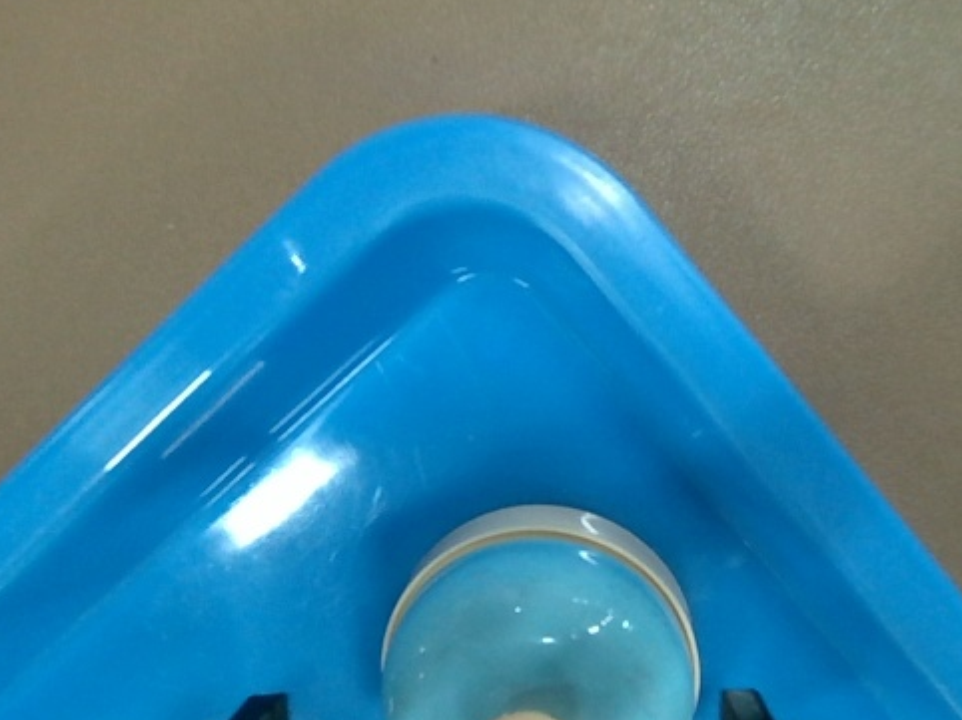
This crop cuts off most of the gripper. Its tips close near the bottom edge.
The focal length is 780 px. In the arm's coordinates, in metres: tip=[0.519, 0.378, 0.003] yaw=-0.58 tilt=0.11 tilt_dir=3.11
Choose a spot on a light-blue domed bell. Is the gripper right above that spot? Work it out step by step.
Light-blue domed bell: at (541, 675)
Where the gripper would land: (504, 708)
Gap right in the image ~ 0.011 m
Gap up in the image ~ 0.024 m
Image right, in the arm's axes = (cos(yaw), sin(yaw)) = (cos(-0.58), sin(-0.58)) = (0.836, -0.548)
Image up, in the arm's axes = (-sin(yaw), cos(yaw)) = (0.548, 0.836)
Move = gap right * image right + gap up * image up = 0.011 * (0.836, -0.548) + 0.024 * (0.548, 0.836) = (0.022, 0.014) m
Goal = tip + move = (0.519, 0.378) + (0.022, 0.014) = (0.541, 0.392) m
Distance to move = sqrt(0.022**2 + 0.014**2) = 0.026 m
Lined up (within 0.02 m)? 0.026 >= 0.02, so no
